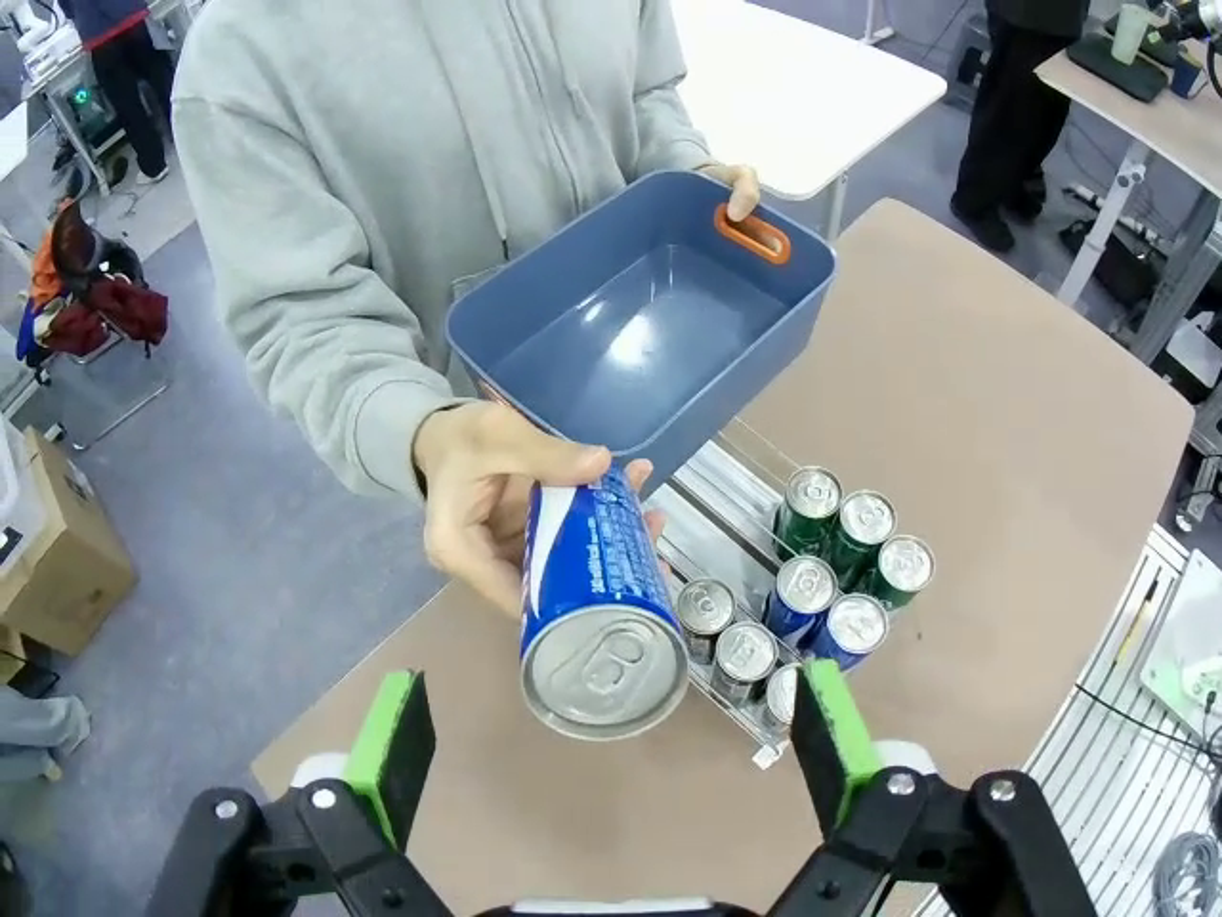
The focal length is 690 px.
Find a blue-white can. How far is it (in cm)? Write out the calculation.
Position in the image: (600, 608)
Edges: (522, 628), (664, 590)
Size in pixels = √((664 - 522)² + (628 - 590)²) = 147 px
True size ≈ 4.8 cm
Distance from the camera = focal length · true size / size in pixels = 690 · 4.8 / 147 = 22.5 cm
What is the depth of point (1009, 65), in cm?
143.0
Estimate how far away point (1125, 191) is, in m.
1.277
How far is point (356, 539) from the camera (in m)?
1.758
